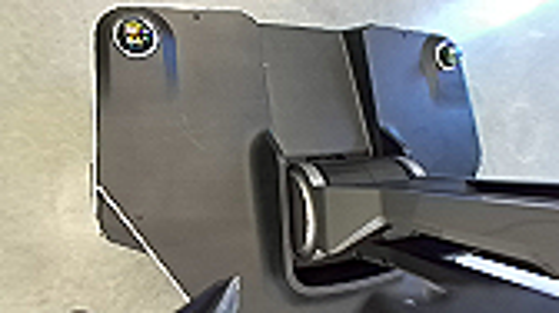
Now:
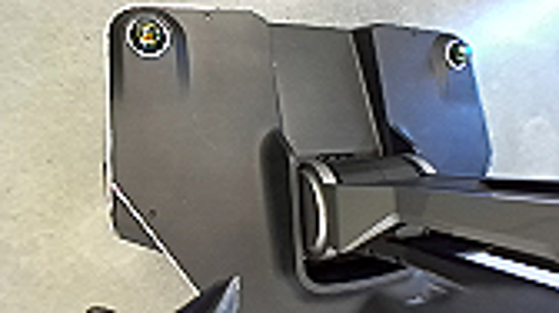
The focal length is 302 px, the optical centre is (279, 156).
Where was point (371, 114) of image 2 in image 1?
[361, 114]
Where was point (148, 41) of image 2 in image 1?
[134, 41]
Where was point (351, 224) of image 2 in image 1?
[338, 227]
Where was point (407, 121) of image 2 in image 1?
[397, 122]
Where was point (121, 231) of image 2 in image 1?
[108, 234]
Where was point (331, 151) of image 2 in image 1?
[320, 151]
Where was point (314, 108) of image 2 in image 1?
[304, 109]
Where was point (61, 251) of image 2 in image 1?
[47, 254]
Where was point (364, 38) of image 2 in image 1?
[354, 38]
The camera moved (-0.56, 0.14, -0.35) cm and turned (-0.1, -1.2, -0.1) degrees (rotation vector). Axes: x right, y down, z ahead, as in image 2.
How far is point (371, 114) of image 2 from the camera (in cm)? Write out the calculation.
In image 1: (361, 114)
Lens distortion: small
Without the rotation = (361, 114) rotated by (0.1, 1.2, 0.1) degrees = (368, 113)
Parallax in x = 368 - 371 = -3 px, too small to triangulate
Depth by eye ≈ 53.2 cm
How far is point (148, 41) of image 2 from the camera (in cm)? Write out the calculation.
In image 1: (134, 41)
Lens distortion: small
Without the rotation = (134, 41) rotated by (0.1, 1.2, 0.1) degrees = (142, 41)
Parallax in x = 142 - 148 = -6 px, too small to triangulate
Depth by eye ≈ 40.0 cm
